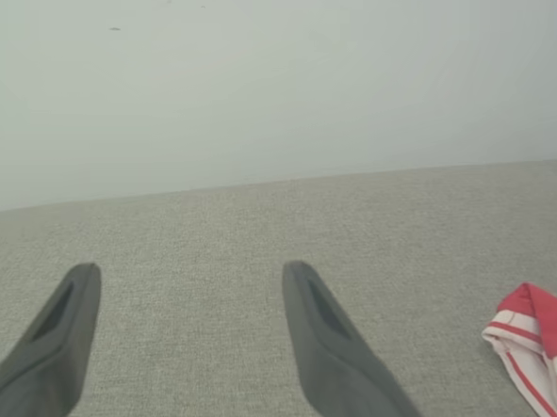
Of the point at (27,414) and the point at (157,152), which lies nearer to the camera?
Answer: the point at (27,414)
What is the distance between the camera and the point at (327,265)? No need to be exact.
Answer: 14 in
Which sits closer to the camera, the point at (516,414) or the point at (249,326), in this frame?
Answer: the point at (516,414)
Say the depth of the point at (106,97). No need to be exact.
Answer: 26 in
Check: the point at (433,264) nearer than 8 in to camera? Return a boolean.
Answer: false
